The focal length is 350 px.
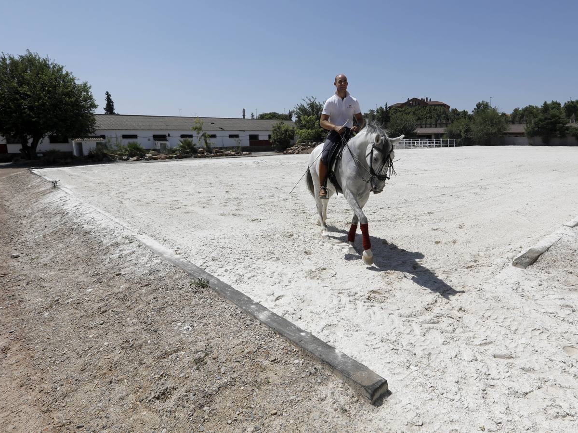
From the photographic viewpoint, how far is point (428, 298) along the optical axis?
4121mm

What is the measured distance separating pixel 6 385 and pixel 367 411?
324cm

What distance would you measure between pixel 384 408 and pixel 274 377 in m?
0.91

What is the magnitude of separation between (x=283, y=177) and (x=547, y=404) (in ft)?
47.4

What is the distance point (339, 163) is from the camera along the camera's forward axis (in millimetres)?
5924

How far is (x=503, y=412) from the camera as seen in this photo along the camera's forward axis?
2.48m

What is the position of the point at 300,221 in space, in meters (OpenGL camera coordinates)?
(0.26, -0.10, -7.93)

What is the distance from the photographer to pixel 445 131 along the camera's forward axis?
68601 millimetres

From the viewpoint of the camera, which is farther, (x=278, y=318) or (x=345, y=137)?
(x=345, y=137)

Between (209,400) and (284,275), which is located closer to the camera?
(209,400)

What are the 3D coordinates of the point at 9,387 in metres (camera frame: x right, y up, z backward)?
(-2.54, -1.56, -3.22)

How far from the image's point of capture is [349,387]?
2790 millimetres

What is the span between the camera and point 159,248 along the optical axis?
5.94m

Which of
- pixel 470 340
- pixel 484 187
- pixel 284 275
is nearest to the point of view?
pixel 470 340

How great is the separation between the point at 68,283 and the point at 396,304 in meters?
4.73

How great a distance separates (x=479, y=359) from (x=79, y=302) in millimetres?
4727

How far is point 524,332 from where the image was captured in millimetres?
3377

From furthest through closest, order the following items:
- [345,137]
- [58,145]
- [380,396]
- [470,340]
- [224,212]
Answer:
[58,145] → [224,212] → [345,137] → [470,340] → [380,396]

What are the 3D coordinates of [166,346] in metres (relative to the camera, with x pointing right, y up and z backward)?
(-1.22, -1.30, -3.53)

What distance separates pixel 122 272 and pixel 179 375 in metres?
2.80

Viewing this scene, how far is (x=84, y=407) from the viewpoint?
2900 millimetres

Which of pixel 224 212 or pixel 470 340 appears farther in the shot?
pixel 224 212

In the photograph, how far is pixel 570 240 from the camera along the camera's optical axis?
18.8 ft
